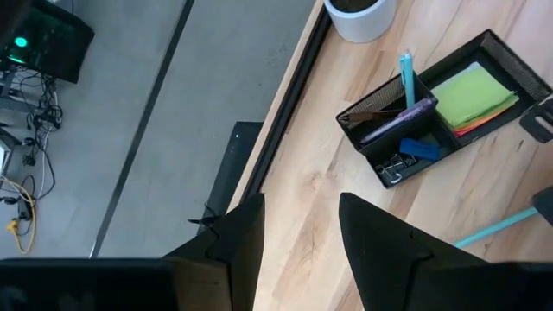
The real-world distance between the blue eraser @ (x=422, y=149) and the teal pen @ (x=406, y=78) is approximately 11 cm.
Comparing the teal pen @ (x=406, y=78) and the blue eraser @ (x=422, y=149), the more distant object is the blue eraser.
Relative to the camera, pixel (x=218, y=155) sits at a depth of 163 cm.
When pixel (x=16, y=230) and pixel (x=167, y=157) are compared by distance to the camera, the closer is pixel (x=167, y=157).
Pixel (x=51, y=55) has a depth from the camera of 209 cm.
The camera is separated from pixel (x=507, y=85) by 35 cm.
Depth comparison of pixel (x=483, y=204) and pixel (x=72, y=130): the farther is pixel (x=72, y=130).
